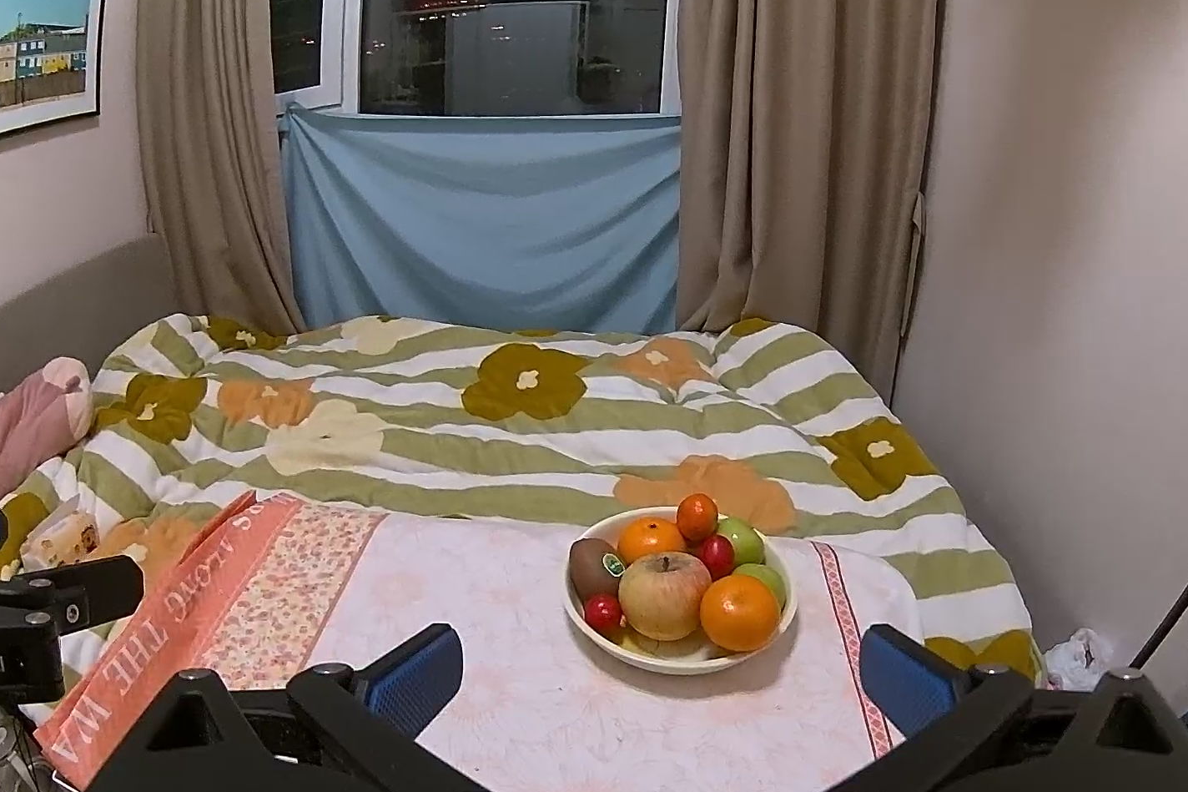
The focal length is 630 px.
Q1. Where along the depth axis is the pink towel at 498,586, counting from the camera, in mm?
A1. 539 mm

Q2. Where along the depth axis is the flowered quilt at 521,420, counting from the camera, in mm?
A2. 1125 mm

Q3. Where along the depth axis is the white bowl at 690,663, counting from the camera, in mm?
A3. 438 mm

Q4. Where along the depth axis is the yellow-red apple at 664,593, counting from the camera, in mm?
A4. 456 mm

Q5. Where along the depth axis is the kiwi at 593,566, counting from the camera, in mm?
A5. 504 mm

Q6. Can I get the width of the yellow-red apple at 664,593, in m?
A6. 0.062 m

